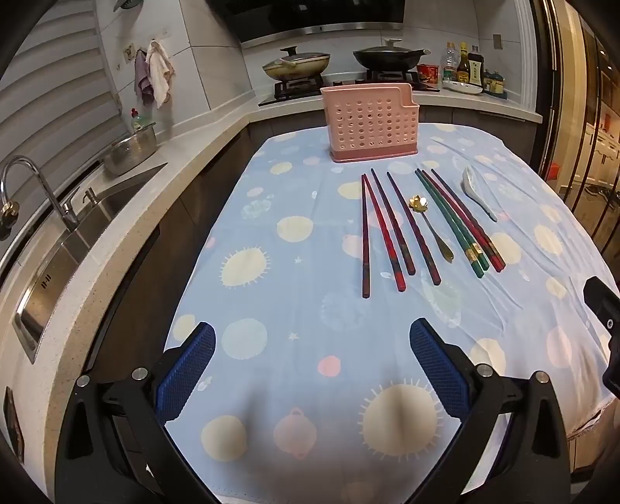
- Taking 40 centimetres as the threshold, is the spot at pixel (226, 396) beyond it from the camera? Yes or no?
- No.
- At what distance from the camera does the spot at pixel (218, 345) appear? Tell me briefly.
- 21.4 centimetres, roughly.
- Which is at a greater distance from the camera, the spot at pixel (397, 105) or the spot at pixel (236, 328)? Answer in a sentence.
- The spot at pixel (397, 105) is further.
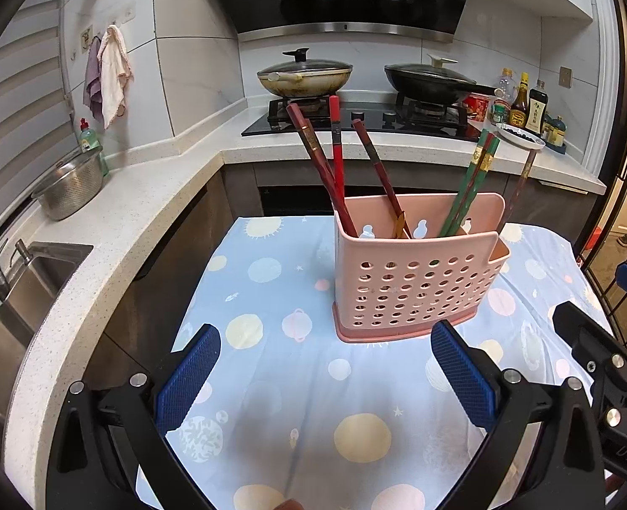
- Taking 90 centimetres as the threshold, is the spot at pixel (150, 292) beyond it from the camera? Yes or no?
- No.
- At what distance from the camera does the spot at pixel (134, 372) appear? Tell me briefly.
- 33.2 centimetres, roughly.
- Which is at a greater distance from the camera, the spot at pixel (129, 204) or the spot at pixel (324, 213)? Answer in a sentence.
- The spot at pixel (324, 213) is further.
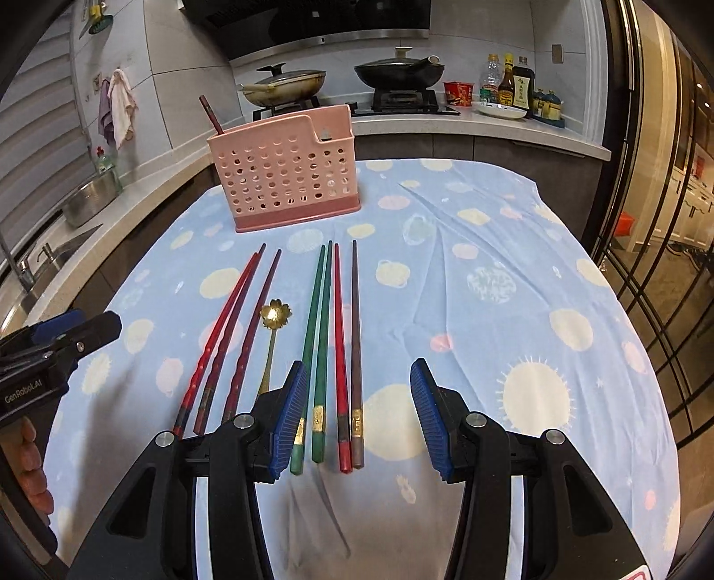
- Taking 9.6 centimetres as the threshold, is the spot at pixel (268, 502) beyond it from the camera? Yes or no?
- Yes.
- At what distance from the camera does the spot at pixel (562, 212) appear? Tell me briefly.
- 73.6 centimetres, roughly.
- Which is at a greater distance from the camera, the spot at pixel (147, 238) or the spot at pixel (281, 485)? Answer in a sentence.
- The spot at pixel (147, 238) is further.
